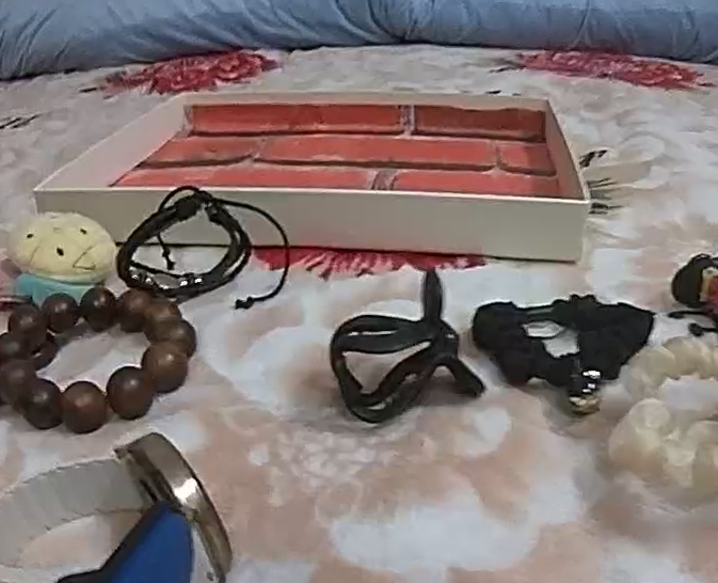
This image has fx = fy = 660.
How long would a straight line from the point at (508, 41) to the point at (256, 461) be?
a) 36.0 cm
b) 56.1 cm
c) 87.7 cm
d) 136.9 cm
Answer: c) 87.7 cm
For this image, determine the depth of the point at (32, 279).
a) 19.3 cm
b) 48.3 cm
c) 30.6 cm
Answer: c) 30.6 cm
Need depth of the point at (643, 388) from the camera.
a) 9.0 cm
b) 19.2 cm
c) 28.0 cm
d) 13.2 cm
Answer: b) 19.2 cm
Report the depth value at the point at (508, 41).
a) 43.4 cm
b) 92.7 cm
Answer: b) 92.7 cm
